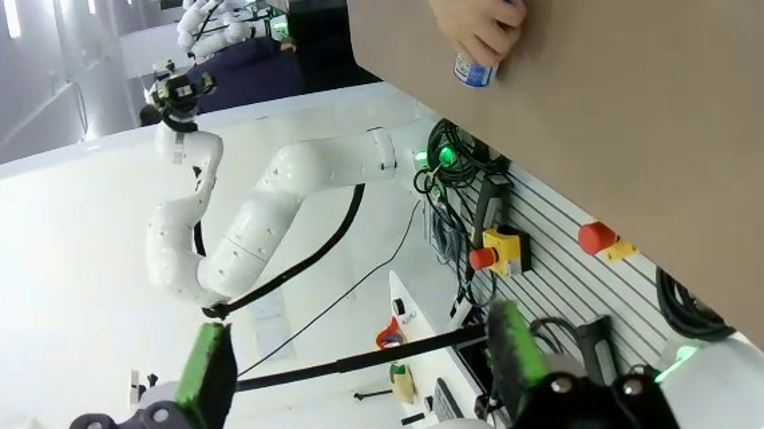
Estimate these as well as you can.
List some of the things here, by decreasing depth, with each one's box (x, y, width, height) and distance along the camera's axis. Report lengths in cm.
- red emergency stop button: [470, 247, 28, 24]; 82.8 cm
- red emergency stop button: [578, 222, 40, 33]; 51.6 cm

